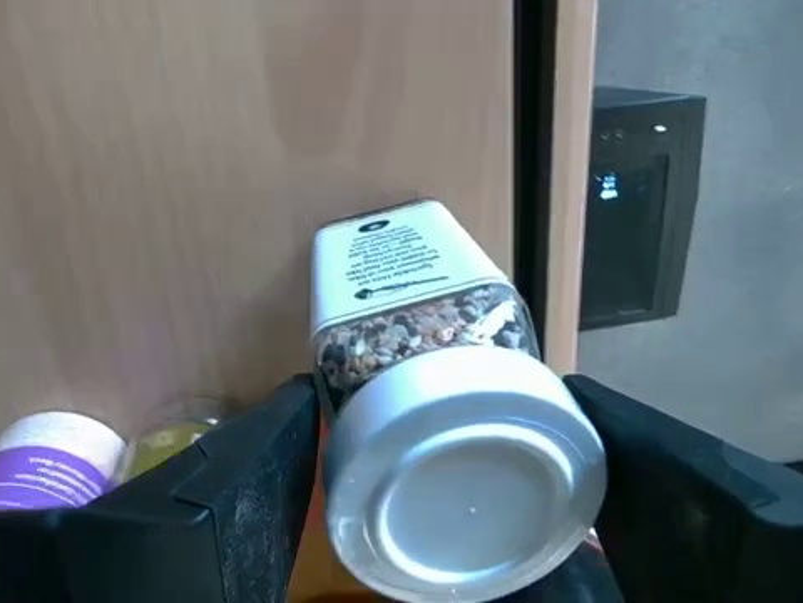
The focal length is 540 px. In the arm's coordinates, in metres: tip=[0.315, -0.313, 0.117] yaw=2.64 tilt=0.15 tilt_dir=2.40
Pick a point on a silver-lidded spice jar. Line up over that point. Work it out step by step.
Silver-lidded spice jar: pixel (425, 386)
Spot straight below the gripper: (444, 395)
Gap right in the image ≈ -0.009 m
Gap up in the image ≈ 0.018 m
Image right, in the arm's axes = (cos(yaw), sin(yaw)) = (cos(2.64), sin(2.64)) = (-0.877, 0.481)
Image up, in the arm's axes = (-sin(yaw), cos(yaw)) = (-0.481, -0.877)
Move = gap right × image right + gap up × image up = -0.009 × (-0.877, 0.481) + 0.018 × (-0.481, -0.877) = (-0.001, -0.020) m
Goal = tip + move = (0.315, -0.313) + (-0.001, -0.020) = (0.314, -0.333) m
Distance to move = √((-0.001)² + (-0.020)²) = 0.02002 m
Lined up before the move (within 0.02 m)? 0.02002 ≥ 0.02, so no
